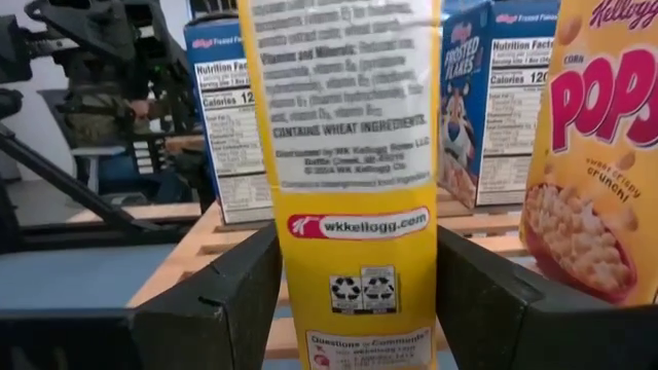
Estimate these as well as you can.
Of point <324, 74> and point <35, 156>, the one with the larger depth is point <35, 156>.
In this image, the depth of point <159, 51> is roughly 37 cm.
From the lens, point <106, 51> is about 31 cm away.
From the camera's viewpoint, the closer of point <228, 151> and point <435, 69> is point <435, 69>.
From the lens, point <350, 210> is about 8 cm away.
